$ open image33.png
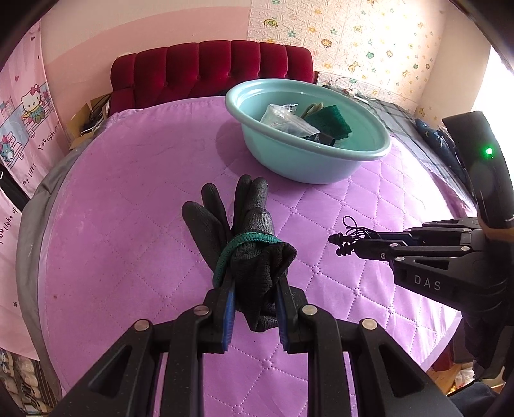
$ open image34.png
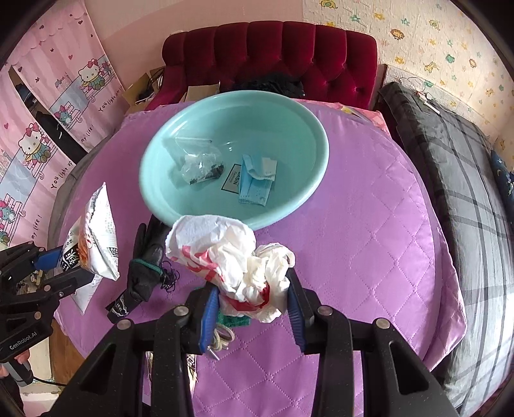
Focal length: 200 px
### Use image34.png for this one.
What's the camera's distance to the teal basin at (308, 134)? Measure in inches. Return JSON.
{"answer_in": 10.1}

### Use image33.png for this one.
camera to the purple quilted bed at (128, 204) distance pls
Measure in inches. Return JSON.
{"answer_in": 9.1}

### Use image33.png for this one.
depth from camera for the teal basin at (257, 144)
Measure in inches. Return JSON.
{"answer_in": 9.9}

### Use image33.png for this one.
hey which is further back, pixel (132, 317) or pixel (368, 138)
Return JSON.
{"answer": "pixel (368, 138)"}

